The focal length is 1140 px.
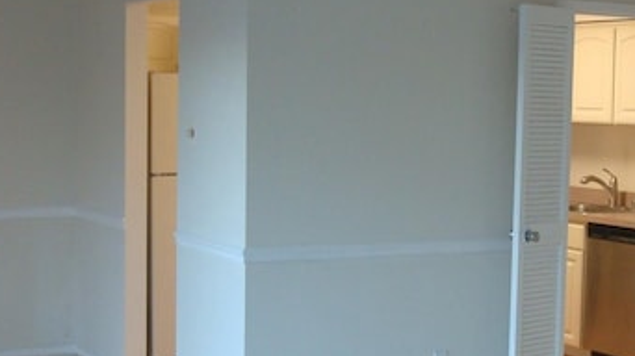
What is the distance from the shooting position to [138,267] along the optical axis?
6.32 meters

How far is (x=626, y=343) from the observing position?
6.42 m

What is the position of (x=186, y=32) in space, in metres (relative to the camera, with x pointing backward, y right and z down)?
(-5.44, -0.61, -0.68)

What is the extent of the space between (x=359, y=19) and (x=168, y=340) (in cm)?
234

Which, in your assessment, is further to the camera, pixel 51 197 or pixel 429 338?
pixel 51 197

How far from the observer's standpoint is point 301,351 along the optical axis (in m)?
5.04

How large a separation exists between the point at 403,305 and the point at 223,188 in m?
0.98

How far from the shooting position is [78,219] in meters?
6.92

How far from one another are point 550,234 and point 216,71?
1794 millimetres

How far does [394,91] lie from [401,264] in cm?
79

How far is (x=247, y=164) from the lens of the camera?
4.89 meters

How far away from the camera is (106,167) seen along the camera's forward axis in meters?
6.51

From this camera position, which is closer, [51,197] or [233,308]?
[233,308]

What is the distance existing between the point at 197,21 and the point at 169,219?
1.43 metres

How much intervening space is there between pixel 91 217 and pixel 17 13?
125 cm

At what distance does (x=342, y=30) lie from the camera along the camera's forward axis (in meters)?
5.05

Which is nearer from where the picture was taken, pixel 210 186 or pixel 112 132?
pixel 210 186

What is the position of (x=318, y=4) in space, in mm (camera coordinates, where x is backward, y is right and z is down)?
(-4994, 6, -752)

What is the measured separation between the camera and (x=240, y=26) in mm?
4929

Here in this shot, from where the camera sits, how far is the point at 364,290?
5146 mm

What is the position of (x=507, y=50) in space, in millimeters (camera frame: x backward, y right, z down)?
(-5410, 908, -608)
